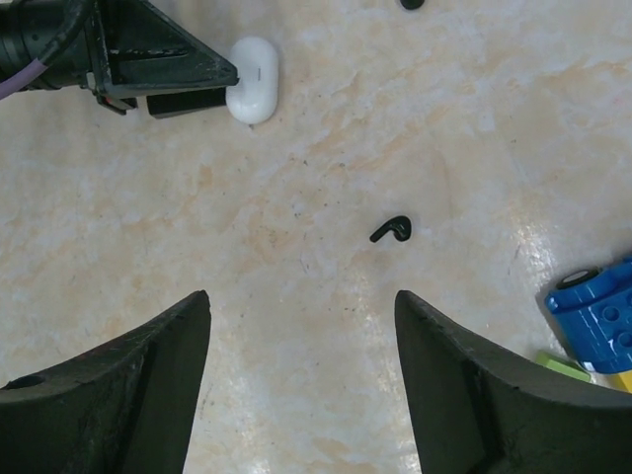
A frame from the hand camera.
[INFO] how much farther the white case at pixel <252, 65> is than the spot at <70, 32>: 6.7 cm
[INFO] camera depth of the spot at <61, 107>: 40.6 cm
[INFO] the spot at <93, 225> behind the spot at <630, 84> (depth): 11.5 cm
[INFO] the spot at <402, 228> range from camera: 30.3 cm
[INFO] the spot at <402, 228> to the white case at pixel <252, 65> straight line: 16.7 cm
